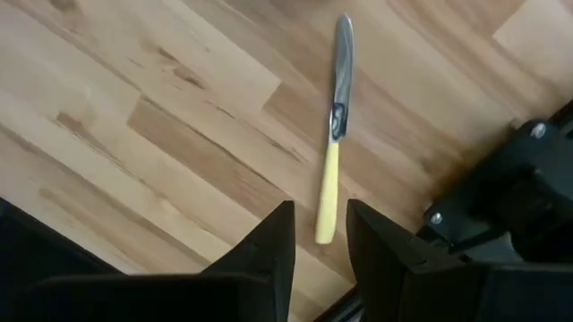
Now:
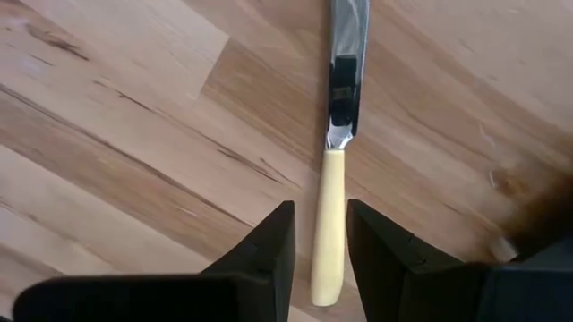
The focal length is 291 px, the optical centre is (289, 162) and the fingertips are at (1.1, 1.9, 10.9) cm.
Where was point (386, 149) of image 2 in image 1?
[361, 143]
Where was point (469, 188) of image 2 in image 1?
[408, 169]
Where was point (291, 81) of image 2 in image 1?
[312, 105]
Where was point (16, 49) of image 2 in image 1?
[164, 81]
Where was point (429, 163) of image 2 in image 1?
[385, 153]
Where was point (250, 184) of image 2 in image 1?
[283, 162]
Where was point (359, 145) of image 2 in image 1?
[347, 140]
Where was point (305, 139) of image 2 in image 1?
[317, 137]
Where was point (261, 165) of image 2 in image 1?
[291, 151]
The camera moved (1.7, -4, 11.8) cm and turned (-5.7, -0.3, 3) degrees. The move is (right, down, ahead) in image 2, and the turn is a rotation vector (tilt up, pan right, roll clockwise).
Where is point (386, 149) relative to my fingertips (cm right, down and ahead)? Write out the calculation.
Same point in image 1: (361, 143)
Lens distortion: small
With the camera's turn undone = (361, 143) rotated by (5.7, 0.3, -3) degrees = (362, 110)
Shift in y = 110 - 149 = -39 px
Pixels from centre = 110 - 162 = -52 px
Depth = (focal length * move down - pixels from centre * move ahead) / shift = (291 * (-4) - (-52) * 11.8) / (-39) = (-1164 - (-613.6)) / (-39) = -550.4 / (-39) = 14.1 cm
Right of the camera = (x - centre x) * depth / focal length = (386 - 289) * 14.1 / 291 = 4.7 cm
Down from the camera = (y - centre y) * depth / focal length = (149 - 162) * 14.1 / 291 = -0.6 cm
Offset = (right, down, depth) - fingertips = (4.7, -0.6, 14.1) - (1.1, 1.9, 10.9) = (3.6, -2.5, 3.2) cm
Would closing now pinch that exact spot? no
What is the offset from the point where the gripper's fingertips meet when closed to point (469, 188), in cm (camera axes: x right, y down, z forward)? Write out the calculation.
Same point in image 1: (408, 169)
Lens distortion: small
With the camera's turn undone = (408, 169) rotated by (5.7, 0.3, -3) degrees = (410, 134)
Shift in x = 410 - 469 = -59 px
Pixels from centre = 410 - 289 = 121 px
Depth = (focal length * move right - pixels from centre * move ahead) / shift = (291 * 1.7 - 121 * 11.8) / (-59) = (494.7 - 1427.8) / (-59) = -933.1 / (-59) = 15.8 cm
Right of the camera = (x - centre x) * depth / focal length = (469 - 289) * 15.8 / 291 = 9.8 cm
Down from the camera = (y - centre y) * depth / focal length = (188 - 162) * 15.8 / 291 = 1.4 cm
Offset = (right, down, depth) - fingertips = (9.8, 1.4, 15.8) - (1.1, 1.9, 10.9) = (8.7, -0.5, 4.9) cm
Would closing now pinch that exact spot? no
